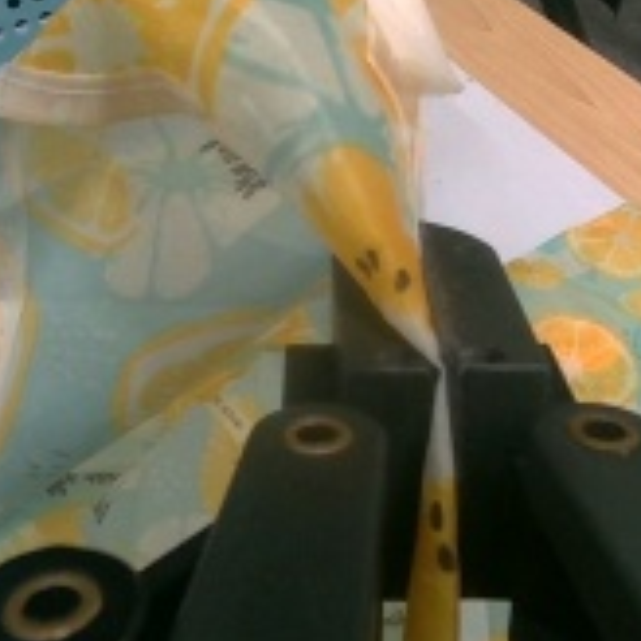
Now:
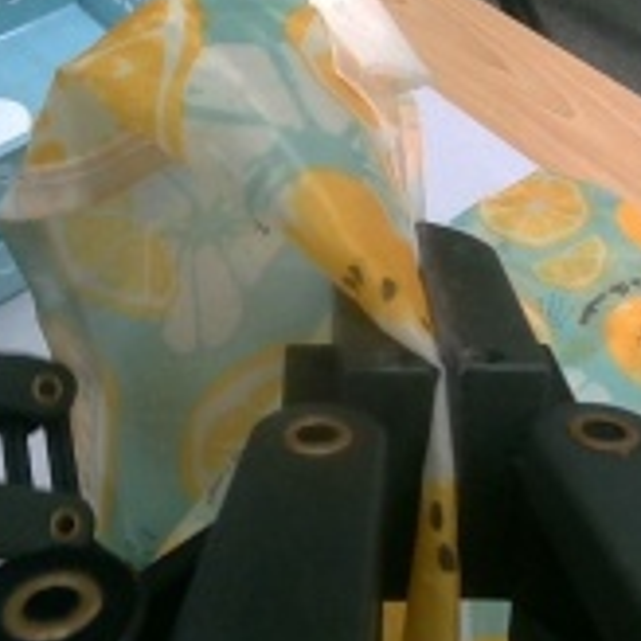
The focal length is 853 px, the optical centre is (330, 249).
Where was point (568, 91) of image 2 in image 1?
out of view
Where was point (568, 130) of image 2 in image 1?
out of view
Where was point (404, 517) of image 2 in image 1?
on the gripper
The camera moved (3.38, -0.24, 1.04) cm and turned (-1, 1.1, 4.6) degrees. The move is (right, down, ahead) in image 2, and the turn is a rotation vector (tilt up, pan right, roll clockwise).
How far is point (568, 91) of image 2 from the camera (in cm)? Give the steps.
In image 1: out of view, so can't triangulate
Estimated depth ≈ 47.2 cm
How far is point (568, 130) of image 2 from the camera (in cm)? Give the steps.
In image 1: out of view, so can't triangulate
Estimated depth ≈ 45.1 cm
